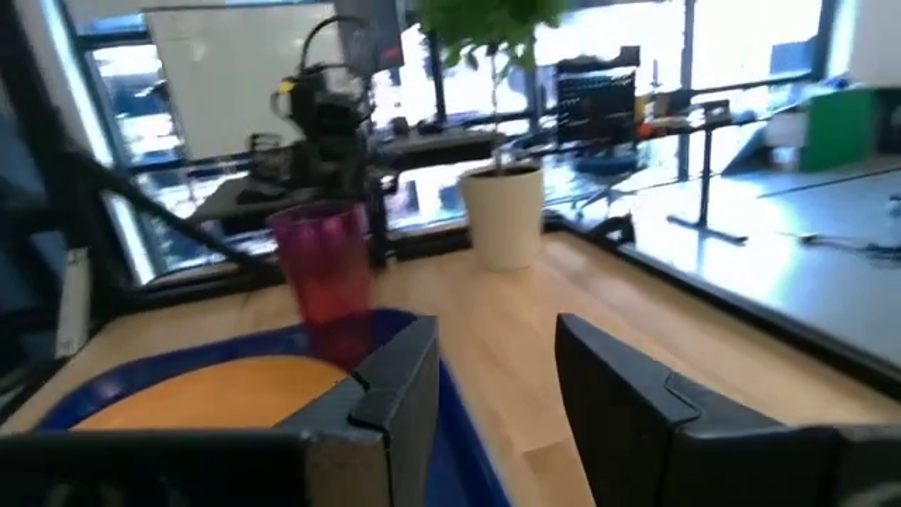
Question: Please estimate the fingertips' distance from the cup at <317, 230>. No need to be exact.
Answer: 13 inches

Question: Please estimate the fingertips' distance from the blue tray at <465, 485>. No need to be exact.
Answer: 10 inches

